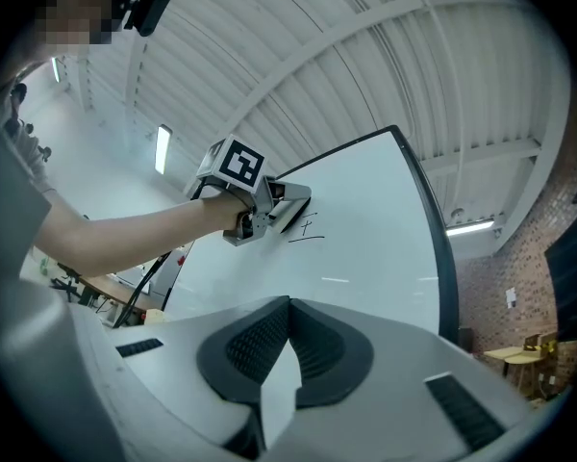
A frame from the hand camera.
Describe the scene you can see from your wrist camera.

A person's arm reaches in from the left, with a hand-held gripper device pressing a dark-edged object against a whiteboard that has a few dark marks on it. Your own gripper's dark fingers are at the bottom of the view. The room has a white ribbed ceiling with beams and bright lights, and a brick wall on the right.

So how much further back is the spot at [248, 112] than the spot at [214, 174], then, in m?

1.09 m

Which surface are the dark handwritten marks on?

They are on the whiteboard.

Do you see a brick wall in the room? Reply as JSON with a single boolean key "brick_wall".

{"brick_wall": true}

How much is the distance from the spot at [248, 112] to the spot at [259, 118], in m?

0.13 m

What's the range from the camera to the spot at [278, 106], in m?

1.17 m

